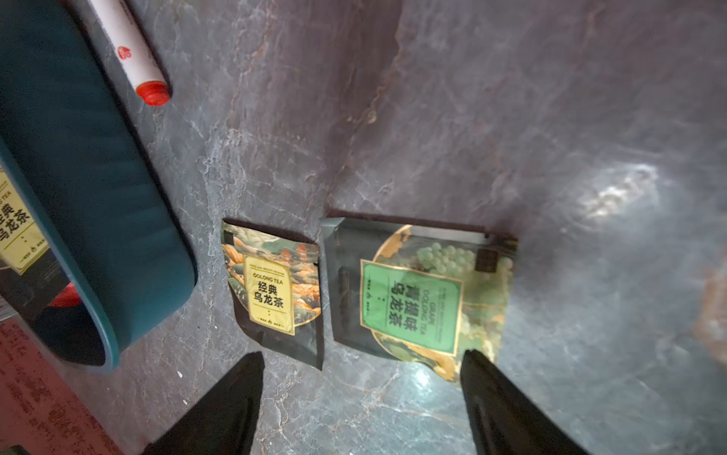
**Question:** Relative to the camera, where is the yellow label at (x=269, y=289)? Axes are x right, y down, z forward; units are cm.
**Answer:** [-6.0, 4.2, 16.9]

